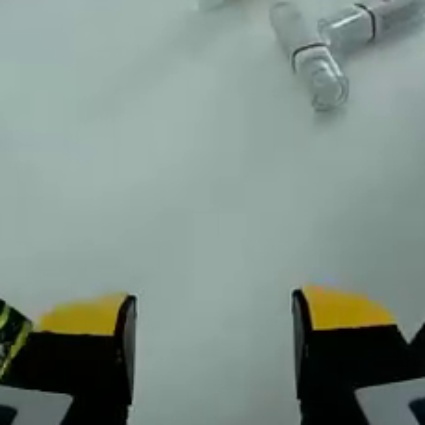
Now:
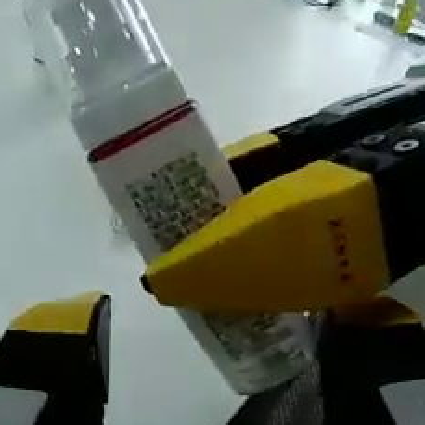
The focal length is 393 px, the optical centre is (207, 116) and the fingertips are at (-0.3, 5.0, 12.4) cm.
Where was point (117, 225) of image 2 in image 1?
[320, 104]
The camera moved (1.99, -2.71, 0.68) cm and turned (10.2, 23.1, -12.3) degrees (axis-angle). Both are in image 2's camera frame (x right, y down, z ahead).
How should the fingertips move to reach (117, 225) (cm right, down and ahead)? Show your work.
Match in image 1: (320, 104)
Lens distortion: too large to triangulate
Depth ≈ 26.3 cm
Right of the camera ≈ -6.3 cm
Down from the camera ≈ 7.6 cm
Offset = (right, down, depth) - fingertips = (-6.3, 7.6, 26.3) - (-0.3, 5.0, 12.4) = (-6.0, 2.6, 13.9) cm
Is that point where the fingertips would close? no
